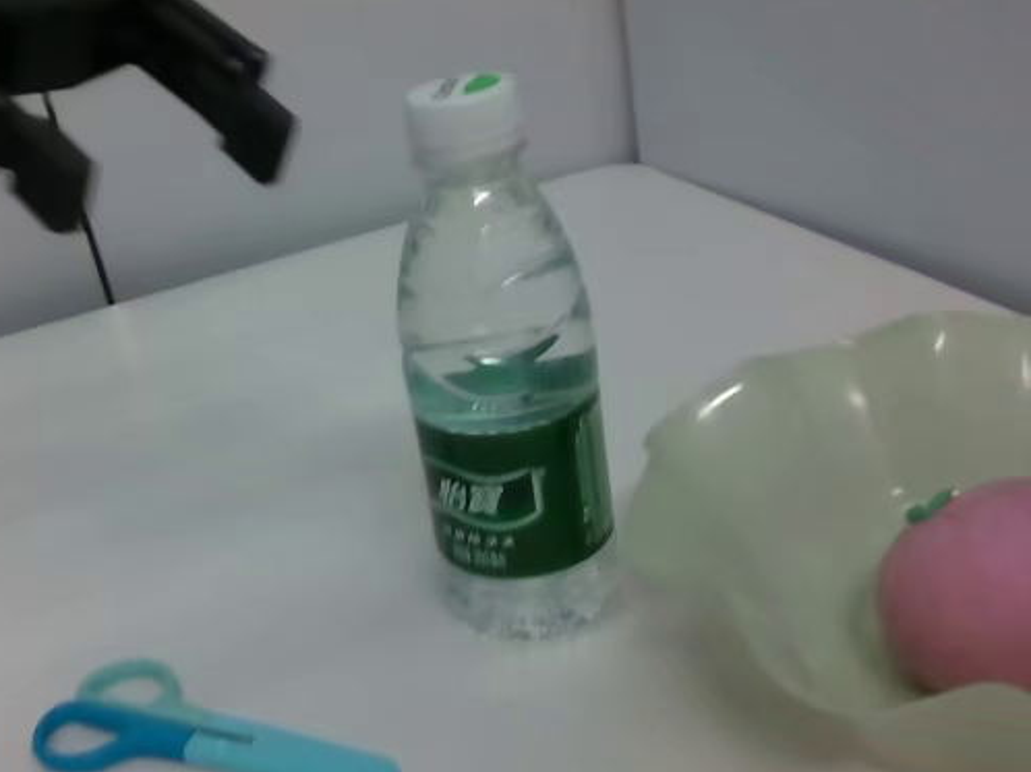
- Measure longest side of the bottle.
- about 0.176 m
- Across, is the bottle bigger than 0.1 m? (yes/no)
- no
- Tell me the distance from the viewpoint to the scissors.
- about 0.377 m
- Not the pixel distance, the real one: how far is the scissors at (214, 750) from the bottle at (510, 433)?
- about 0.130 m
